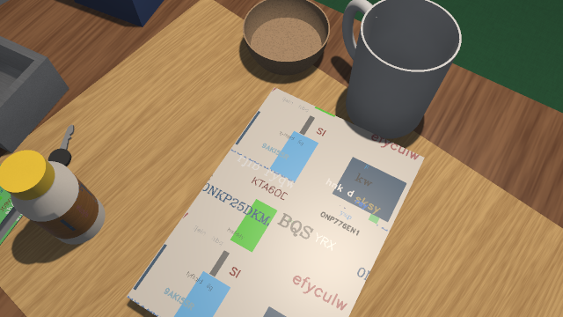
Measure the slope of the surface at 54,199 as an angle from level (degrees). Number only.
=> 66
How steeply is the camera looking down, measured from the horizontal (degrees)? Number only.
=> 63
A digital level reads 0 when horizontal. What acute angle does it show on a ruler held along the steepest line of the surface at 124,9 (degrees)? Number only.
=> 90
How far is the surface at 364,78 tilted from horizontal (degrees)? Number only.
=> 89
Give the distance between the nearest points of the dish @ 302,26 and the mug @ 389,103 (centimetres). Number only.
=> 1.3
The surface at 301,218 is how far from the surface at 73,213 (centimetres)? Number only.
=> 16.7
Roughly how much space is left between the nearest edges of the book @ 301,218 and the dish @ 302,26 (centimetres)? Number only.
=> 1.9
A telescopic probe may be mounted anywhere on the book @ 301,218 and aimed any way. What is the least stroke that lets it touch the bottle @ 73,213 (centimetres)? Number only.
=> 5.6
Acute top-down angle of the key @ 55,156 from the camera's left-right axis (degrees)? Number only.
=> 74
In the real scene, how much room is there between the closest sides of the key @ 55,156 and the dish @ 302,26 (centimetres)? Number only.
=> 17.3
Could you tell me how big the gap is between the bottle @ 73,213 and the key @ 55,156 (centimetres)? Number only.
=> 3.1
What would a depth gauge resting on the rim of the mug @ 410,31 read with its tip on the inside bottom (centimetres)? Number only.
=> 9.2
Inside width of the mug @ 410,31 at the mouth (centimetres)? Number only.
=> 7.1
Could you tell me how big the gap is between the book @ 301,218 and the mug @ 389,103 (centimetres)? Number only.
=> 0.6
